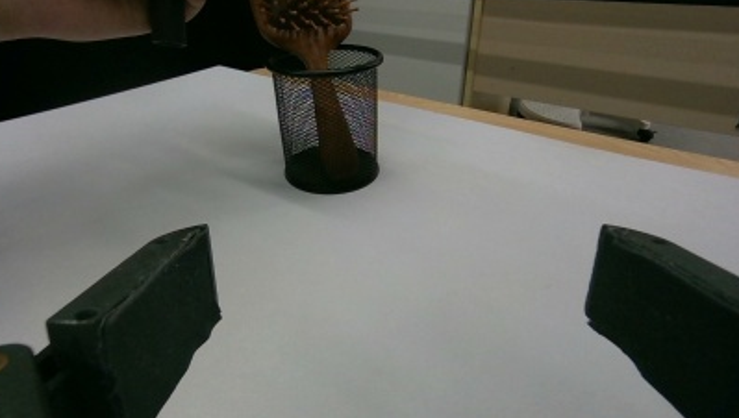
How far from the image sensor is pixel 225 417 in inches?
6.75

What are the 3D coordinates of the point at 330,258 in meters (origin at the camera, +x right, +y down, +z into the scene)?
(-0.025, 0.032, 0.260)

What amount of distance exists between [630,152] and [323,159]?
340 millimetres

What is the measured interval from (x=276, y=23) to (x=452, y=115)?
27.9cm

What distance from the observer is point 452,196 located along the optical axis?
0.324 meters

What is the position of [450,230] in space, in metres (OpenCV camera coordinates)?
(0.057, 0.015, 0.286)

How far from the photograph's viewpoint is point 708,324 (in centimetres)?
6.5

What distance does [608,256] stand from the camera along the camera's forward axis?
0.085 metres

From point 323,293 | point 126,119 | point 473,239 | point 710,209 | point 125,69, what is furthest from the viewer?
point 125,69

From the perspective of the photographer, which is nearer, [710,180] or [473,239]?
[473,239]

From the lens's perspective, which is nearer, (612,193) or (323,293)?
(323,293)

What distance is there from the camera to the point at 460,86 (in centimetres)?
151.3

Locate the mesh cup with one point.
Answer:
(328, 119)

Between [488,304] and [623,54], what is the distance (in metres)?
1.306

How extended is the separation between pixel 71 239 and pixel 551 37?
141.0 cm

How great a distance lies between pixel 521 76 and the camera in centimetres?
141.2

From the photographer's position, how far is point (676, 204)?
1.017 ft

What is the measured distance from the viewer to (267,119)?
47.0 centimetres
